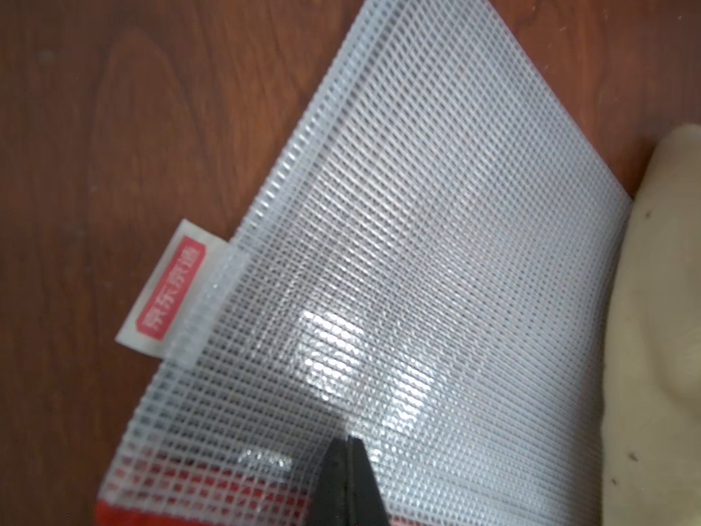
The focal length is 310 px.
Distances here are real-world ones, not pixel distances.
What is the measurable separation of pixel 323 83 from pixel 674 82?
0.203 metres

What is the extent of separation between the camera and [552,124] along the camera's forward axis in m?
0.130

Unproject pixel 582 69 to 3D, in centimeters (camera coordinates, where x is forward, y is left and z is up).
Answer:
(13.8, -10.2, 8.0)

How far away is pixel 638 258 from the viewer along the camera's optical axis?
0.144m

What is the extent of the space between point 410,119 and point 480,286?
0.061 m

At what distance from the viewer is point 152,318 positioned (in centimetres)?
7.7

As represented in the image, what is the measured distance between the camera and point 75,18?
6.9cm

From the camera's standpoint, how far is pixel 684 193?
0.137m

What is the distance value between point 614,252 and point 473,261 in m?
0.088

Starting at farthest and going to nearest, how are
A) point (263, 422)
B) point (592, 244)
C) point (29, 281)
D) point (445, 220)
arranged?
point (592, 244)
point (445, 220)
point (263, 422)
point (29, 281)

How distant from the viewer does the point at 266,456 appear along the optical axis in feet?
0.292

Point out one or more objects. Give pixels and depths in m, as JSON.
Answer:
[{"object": "document bag", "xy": [416, 273], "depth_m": 0.105}, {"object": "red label", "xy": [166, 286], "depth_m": 0.078}]

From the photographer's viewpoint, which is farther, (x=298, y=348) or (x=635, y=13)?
(x=635, y=13)

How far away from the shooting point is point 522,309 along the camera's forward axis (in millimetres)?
124

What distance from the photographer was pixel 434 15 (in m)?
0.104

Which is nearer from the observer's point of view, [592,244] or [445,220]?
[445,220]

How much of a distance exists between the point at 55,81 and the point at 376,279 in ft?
0.294

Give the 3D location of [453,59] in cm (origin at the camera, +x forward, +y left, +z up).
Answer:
(10.8, -3.5, 6.5)
